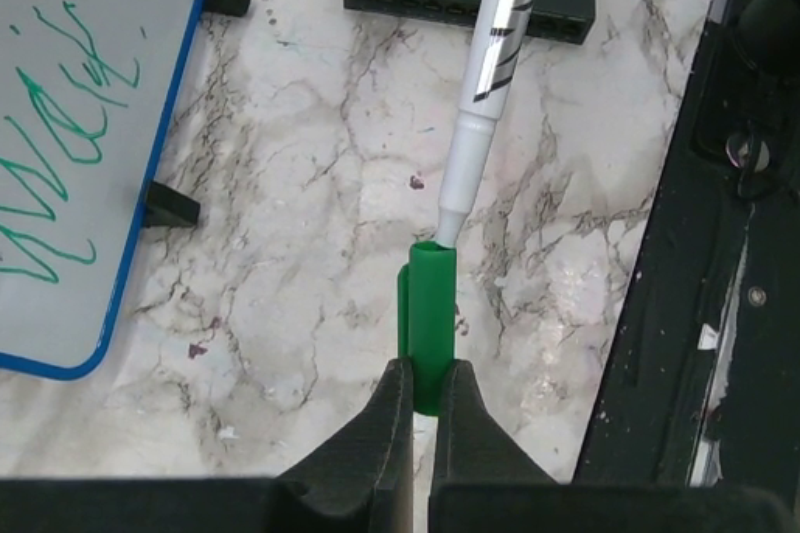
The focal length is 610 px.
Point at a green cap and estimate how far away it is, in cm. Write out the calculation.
Position in the image: (429, 314)
Edges: (400, 327), (454, 329)
Size in pixels = sqrt((454 - 400)^2 + (329 - 327)^2) = 54 px
True size ≈ 1.3 cm
Distance = focal length * true size / size in pixels = 610 * 1.3 / 54 = 14.7 cm
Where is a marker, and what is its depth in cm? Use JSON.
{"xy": [494, 58], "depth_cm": 12.1}
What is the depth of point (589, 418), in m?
0.337
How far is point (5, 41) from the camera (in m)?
0.239
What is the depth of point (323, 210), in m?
0.345
